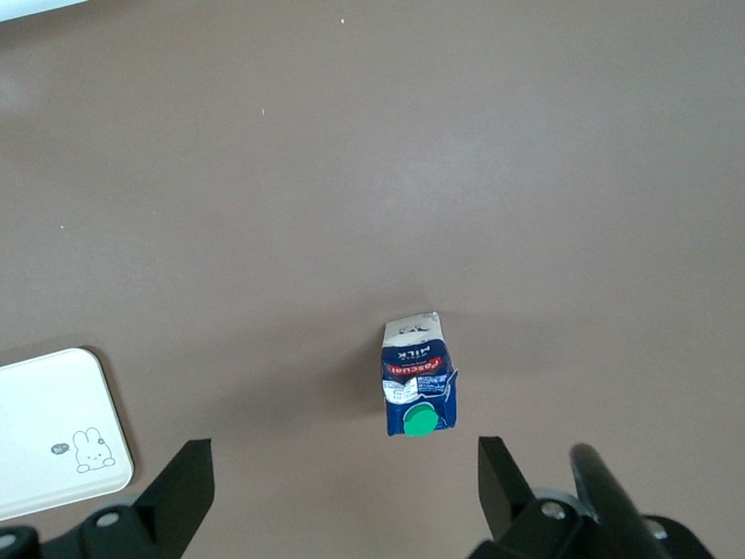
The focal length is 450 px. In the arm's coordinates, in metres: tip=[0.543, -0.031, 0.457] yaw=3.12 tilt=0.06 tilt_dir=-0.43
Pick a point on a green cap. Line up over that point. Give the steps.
Green cap: pixel (420, 418)
Going straight down, the gripper lands at: (383, 294)
Error right in the picture ≈ 0.041 m
Error up in the picture ≈ -0.095 m
Picture right, in the arm's axes = (cos(yaw), sin(yaw)) = (cos(3.12), sin(3.12)) = (-1.000, 0.022)
Picture up, in the arm's axes = (-sin(yaw), cos(yaw)) = (-0.022, -1.000)
Move = error right * picture right + error up * picture up = 0.041 * (-1.000, 0.022) + (-0.095) * (-0.022, -1.000) = (-0.039, 0.096) m
Target = tip + move = (0.543, -0.031) + (-0.039, 0.096) = (0.504, 0.065) m
Distance to move = sqrt((-0.039)^2 + 0.096^2) = 0.104 m
Lined up already (within 0.02 m)? 0.104 >= 0.02, so no
